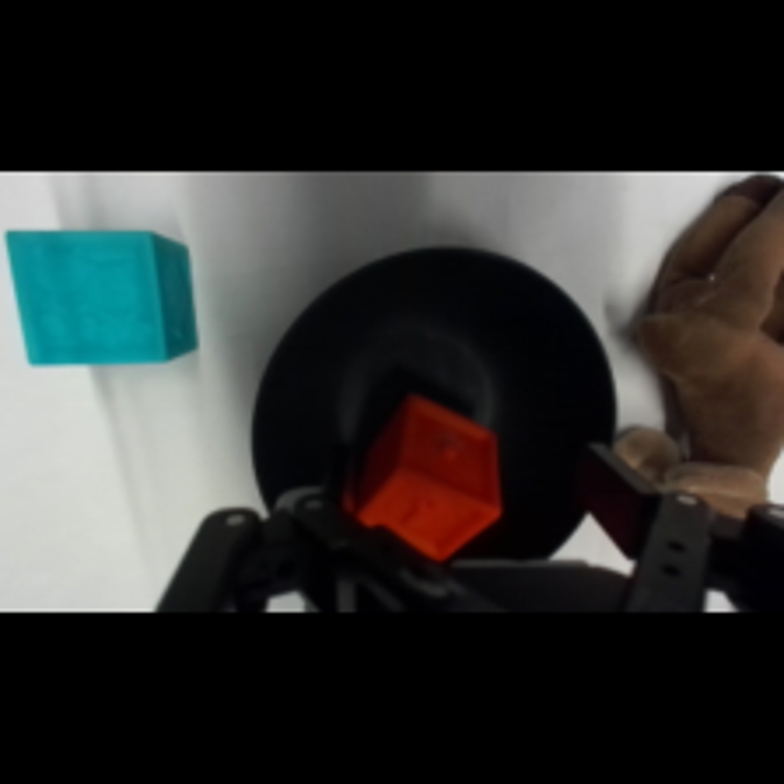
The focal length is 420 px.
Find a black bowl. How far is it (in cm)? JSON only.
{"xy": [488, 337], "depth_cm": 25.2}
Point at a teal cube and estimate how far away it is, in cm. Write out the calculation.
Pixel: (85, 299)
Edges: (101, 232), (101, 362)
Apparent size = 362 - 232 = 130 px
True size ≈ 5.7 cm
Distance from the camera = focal length × true size / apparent size = 420 × 5.7 / 130 = 18.4 cm
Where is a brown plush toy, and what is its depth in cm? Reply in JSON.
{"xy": [715, 323], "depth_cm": 22.2}
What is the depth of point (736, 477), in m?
0.225
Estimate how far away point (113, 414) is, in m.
0.240
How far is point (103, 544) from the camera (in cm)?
25.3
